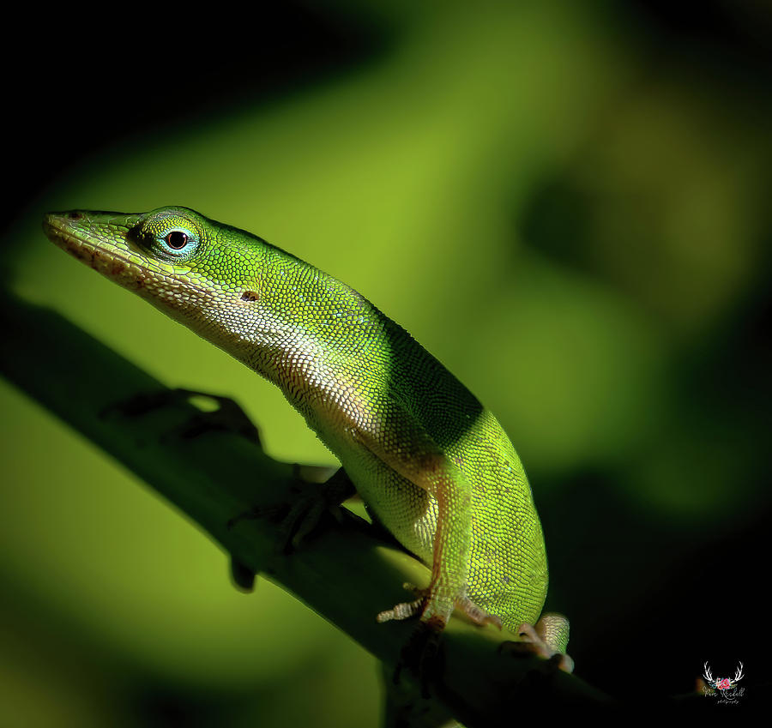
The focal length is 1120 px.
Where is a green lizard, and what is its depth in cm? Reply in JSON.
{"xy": [352, 404], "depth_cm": 9.1}
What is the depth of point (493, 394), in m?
0.10
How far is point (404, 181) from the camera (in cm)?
9.6
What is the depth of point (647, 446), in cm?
9.1
